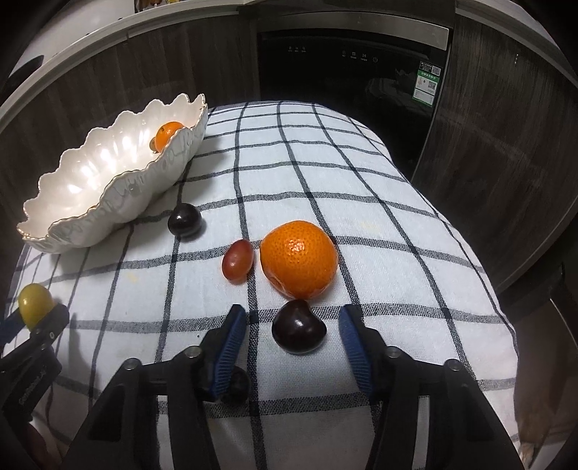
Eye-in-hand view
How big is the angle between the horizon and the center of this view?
around 50°

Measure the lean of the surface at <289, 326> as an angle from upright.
around 69°

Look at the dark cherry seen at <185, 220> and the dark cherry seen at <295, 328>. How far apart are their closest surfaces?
around 3.7 inches

